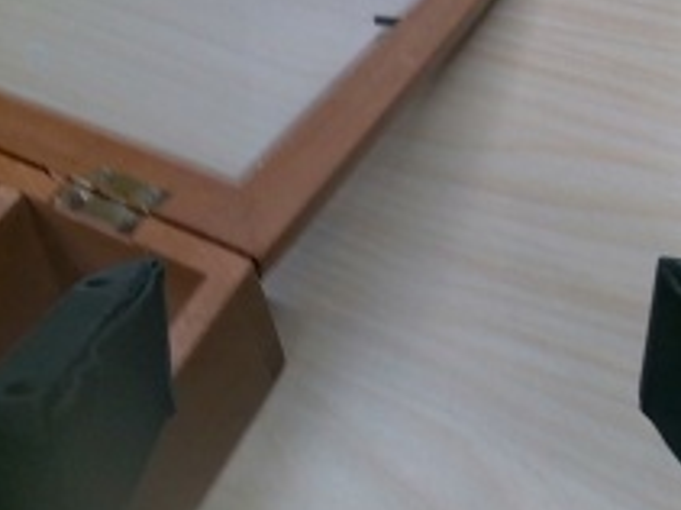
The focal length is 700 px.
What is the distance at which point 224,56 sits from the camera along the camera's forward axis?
27.0cm

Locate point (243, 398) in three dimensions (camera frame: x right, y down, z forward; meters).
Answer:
(-0.024, 0.036, 0.174)

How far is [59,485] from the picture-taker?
67 mm

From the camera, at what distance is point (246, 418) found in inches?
7.11

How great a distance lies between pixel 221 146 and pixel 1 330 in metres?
0.096

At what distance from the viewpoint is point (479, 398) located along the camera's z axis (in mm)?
184

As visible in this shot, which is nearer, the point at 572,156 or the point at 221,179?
the point at 221,179

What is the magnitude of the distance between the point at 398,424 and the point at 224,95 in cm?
14.0

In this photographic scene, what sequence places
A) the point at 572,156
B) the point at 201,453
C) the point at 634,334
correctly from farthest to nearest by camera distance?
the point at 572,156
the point at 634,334
the point at 201,453

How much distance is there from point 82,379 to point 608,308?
16.1 cm

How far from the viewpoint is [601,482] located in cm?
16.9

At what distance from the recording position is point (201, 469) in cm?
16.6

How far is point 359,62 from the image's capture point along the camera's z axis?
21.4 cm

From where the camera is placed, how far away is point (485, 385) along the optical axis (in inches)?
7.32

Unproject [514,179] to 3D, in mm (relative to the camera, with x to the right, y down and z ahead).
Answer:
(56, -24, 224)

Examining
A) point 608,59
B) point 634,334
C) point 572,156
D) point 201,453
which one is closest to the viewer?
point 201,453

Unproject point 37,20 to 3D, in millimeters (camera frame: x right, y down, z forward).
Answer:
(-127, -98, 293)

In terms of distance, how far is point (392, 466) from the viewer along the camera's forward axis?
0.176 metres

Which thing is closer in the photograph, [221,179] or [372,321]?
[221,179]

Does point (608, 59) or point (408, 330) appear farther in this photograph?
point (608, 59)

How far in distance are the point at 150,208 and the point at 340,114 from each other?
0.199 feet

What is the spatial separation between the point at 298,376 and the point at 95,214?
2.69 inches
